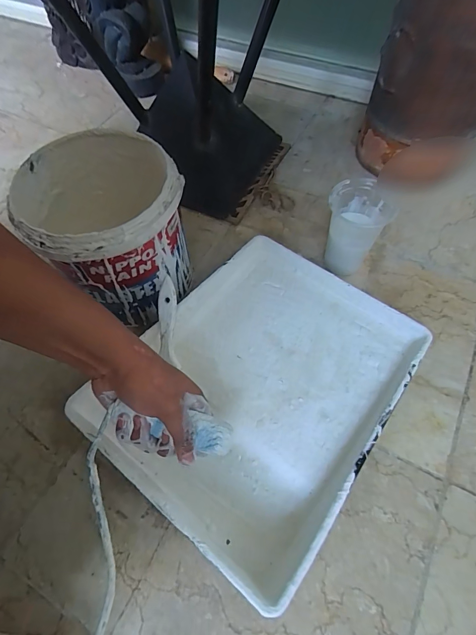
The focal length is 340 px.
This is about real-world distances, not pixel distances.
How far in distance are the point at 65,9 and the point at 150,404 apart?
499 mm

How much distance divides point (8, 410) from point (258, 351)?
33.2cm

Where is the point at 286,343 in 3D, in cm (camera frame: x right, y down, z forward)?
(6.5, 3.5, 45.7)

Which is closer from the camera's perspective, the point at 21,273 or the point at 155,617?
the point at 21,273

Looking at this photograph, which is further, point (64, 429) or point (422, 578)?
point (64, 429)

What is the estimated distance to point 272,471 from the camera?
38.7cm

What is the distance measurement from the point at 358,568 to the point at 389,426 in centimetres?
15.4

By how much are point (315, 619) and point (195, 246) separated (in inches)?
19.79

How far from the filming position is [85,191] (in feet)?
1.579

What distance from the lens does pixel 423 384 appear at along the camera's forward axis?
447mm

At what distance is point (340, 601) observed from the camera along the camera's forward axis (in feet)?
1.121

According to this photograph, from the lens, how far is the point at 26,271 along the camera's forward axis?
272 millimetres

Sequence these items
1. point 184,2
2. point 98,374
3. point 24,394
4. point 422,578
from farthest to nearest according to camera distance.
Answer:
point 184,2
point 24,394
point 422,578
point 98,374

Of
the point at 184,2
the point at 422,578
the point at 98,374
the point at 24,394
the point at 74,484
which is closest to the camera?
the point at 98,374

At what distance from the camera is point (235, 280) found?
494mm

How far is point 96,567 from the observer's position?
365 mm

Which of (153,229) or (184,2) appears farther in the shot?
(184,2)

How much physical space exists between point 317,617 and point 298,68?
3.177 feet

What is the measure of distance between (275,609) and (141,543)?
166 mm

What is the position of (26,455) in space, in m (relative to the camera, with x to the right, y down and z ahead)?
(-0.259, 0.169, 0.420)

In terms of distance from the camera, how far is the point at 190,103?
55.3cm

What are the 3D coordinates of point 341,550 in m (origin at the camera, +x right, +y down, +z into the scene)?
(0.109, 0.245, 0.361)

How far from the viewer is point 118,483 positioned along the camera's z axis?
0.400 m
